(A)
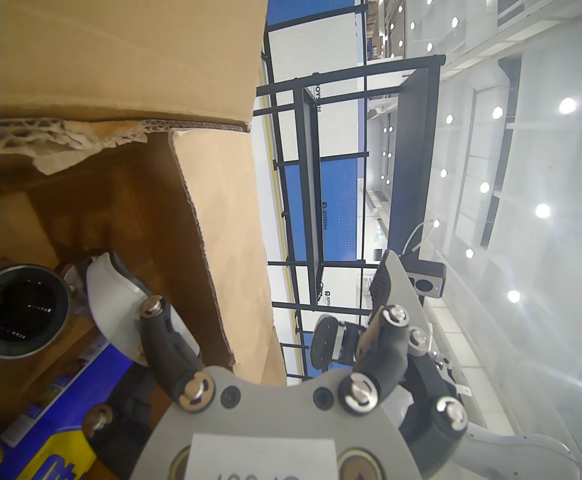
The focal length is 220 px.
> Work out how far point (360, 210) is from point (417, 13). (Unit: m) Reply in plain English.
That's roughly 4.14 metres.
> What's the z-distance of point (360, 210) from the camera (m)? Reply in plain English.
2.91 metres.
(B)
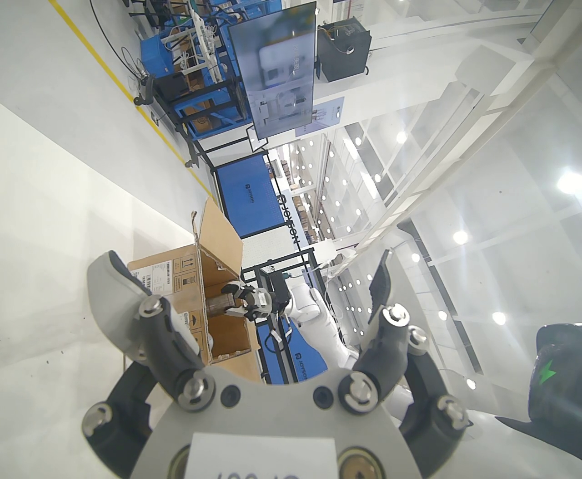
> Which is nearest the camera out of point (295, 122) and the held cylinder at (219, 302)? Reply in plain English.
The held cylinder at (219, 302) is closer to the camera.
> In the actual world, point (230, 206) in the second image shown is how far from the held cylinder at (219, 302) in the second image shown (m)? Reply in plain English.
It's about 3.54 metres.
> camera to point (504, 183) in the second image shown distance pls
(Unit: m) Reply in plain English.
Approximately 4.68 metres.
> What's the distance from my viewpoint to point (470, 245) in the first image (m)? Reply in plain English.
Approximately 3.93 metres.
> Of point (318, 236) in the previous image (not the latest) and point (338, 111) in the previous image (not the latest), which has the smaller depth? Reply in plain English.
I'd say point (318, 236) in the previous image (not the latest).
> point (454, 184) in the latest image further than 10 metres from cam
nope
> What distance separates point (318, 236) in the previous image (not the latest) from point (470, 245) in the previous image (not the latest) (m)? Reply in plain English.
Around 4.42 metres, point to point.
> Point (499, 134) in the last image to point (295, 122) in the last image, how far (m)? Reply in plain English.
I'd say 5.04 metres.
